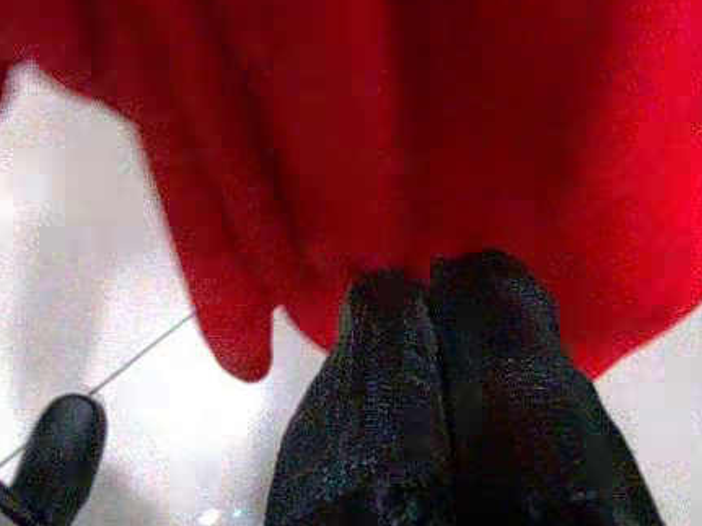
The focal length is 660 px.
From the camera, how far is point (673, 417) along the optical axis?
2.041 ft

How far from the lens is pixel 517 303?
0.251ft

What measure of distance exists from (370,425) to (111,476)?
0.619 metres

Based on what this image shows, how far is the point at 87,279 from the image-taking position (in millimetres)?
660

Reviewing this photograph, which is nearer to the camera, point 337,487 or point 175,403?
point 337,487

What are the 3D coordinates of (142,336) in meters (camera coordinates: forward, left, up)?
(0.641, 0.202, -0.070)

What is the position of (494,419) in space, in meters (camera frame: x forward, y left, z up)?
(0.063, -0.014, -0.015)

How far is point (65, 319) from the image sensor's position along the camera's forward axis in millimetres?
648

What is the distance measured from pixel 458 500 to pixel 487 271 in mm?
31

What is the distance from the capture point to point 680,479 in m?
0.607

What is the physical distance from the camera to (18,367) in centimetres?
63.4

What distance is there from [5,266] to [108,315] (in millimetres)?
120

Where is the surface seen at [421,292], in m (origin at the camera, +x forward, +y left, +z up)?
(0.083, -0.009, -0.004)

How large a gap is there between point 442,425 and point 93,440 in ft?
2.033

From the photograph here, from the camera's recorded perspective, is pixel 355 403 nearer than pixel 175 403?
Yes

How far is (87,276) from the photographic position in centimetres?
66.1

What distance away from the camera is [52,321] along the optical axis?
64.8cm

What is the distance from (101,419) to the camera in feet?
2.035

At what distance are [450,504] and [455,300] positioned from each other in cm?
2.6

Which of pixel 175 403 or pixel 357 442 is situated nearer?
pixel 357 442

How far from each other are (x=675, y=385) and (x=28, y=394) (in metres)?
0.620
